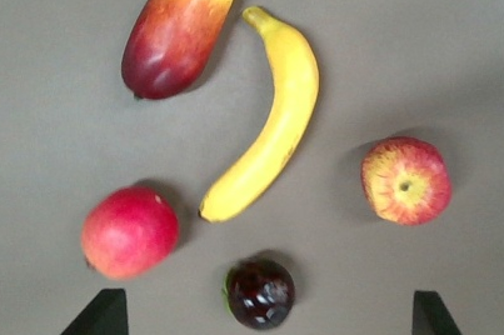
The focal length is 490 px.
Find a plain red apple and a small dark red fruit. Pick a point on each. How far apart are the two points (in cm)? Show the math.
Plain red apple: at (129, 231), depth ≈ 39.8 cm
Small dark red fruit: at (260, 293), depth ≈ 41.0 cm
Gap in the image plane ≈ 12.0 cm
Depth gap = 41.0 - 39.8 = 1.2 cm
Straight-line distance = √(gap in the image plane² + depth gap²) = √(12.0² + 1.2²) = 12.1 cm
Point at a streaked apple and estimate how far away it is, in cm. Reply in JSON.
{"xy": [407, 183], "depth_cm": 37.5}
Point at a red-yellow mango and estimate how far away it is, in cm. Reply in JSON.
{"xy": [176, 31], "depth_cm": 37.7}
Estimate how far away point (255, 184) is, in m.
0.410
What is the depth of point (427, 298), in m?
0.142
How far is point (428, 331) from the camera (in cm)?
13.1
